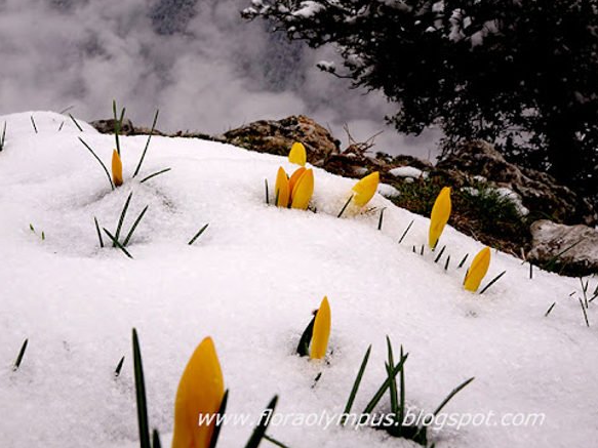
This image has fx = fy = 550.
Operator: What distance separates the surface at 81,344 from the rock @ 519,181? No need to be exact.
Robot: about 110 centimeters
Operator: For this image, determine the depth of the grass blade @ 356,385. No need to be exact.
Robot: about 22 centimeters
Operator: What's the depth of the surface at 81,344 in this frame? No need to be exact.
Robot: about 24 centimeters
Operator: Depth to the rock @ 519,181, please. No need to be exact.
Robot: about 114 centimeters
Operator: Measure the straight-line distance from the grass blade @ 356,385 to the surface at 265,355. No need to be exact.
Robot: about 5 centimeters
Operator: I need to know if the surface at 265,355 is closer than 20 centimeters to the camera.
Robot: no
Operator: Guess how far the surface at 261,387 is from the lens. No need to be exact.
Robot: about 24 centimeters
